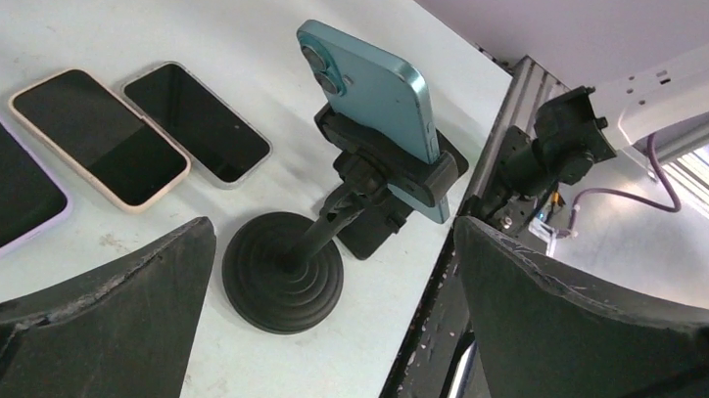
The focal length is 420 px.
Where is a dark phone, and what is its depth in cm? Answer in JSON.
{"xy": [213, 135], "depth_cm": 42.2}
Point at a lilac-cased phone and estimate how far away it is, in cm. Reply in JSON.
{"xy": [58, 218], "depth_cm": 33.1}
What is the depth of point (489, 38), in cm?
78.8
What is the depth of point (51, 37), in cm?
41.4
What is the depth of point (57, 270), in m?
0.320
